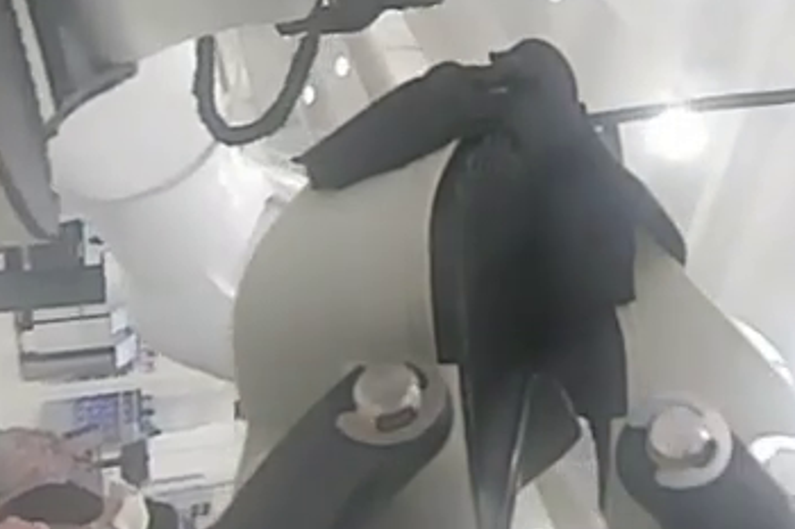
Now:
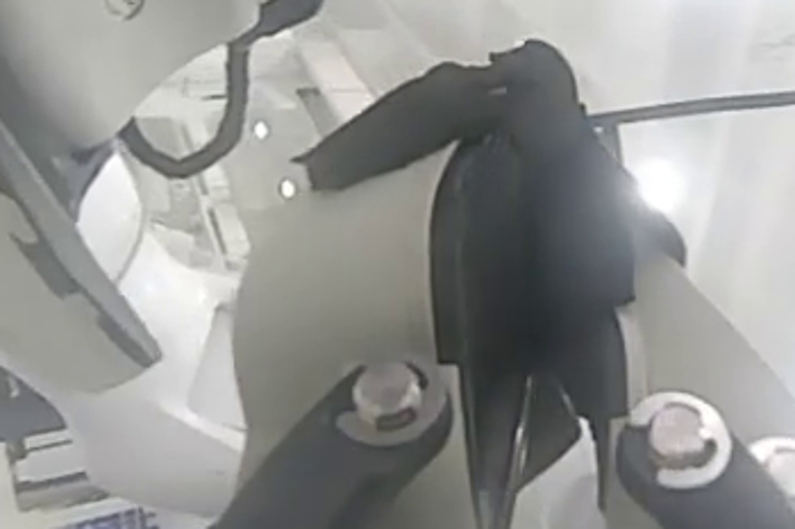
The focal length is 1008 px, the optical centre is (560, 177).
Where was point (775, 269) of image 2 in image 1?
[783, 224]
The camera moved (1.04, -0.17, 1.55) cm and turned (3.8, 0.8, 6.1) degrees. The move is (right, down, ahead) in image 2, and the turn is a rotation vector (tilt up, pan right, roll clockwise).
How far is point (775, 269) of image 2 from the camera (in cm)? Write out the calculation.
Match in image 1: (783, 224)
Lens distortion: small
Corrected for the turn = (783, 224) rotated by (-3.8, -0.8, -6.1) degrees = (777, 268)
Parallax in x = 777 - 775 = 2 px, too small to triangulate
Depth by eye ~ 485.4 cm
